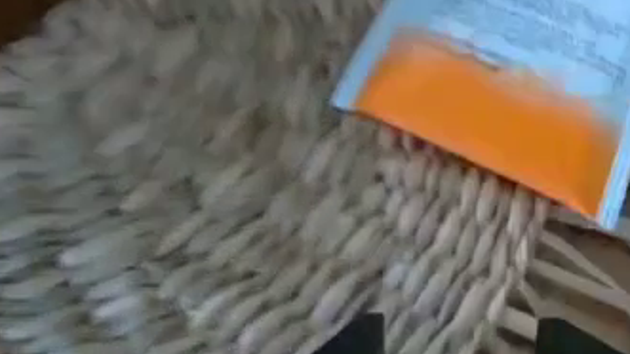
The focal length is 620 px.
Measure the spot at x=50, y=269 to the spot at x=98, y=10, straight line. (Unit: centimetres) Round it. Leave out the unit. 6
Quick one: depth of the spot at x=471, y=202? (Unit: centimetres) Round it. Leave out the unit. 13
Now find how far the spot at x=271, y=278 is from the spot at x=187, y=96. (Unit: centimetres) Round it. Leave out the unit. 4
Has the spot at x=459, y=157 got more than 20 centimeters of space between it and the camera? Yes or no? No
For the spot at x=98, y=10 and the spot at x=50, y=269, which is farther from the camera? spot at x=98, y=10
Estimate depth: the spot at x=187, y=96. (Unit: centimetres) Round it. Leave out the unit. 13
